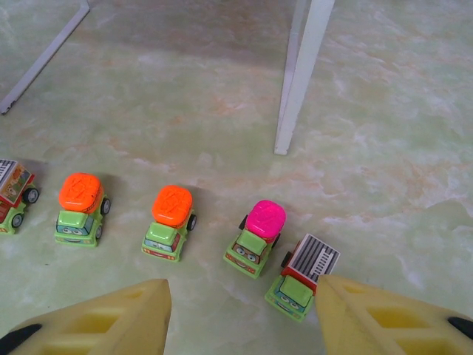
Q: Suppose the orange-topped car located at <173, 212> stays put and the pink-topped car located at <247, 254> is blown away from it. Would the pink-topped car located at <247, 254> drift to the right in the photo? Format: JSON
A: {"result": "yes"}
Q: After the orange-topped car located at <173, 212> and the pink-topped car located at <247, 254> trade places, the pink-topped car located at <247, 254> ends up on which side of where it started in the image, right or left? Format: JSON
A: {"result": "left"}
